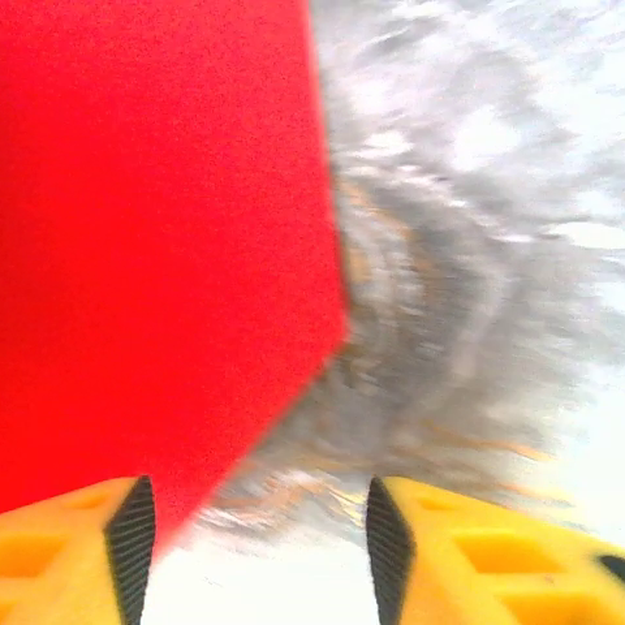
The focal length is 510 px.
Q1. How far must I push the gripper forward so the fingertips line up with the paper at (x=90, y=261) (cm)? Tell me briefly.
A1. That'd be 3.0 cm.

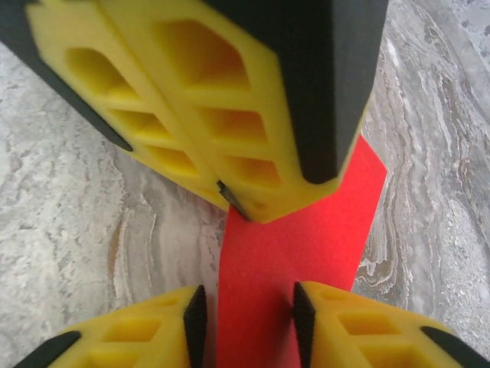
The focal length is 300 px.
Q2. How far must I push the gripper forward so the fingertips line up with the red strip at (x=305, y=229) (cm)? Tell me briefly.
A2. That'd be 2.9 cm.

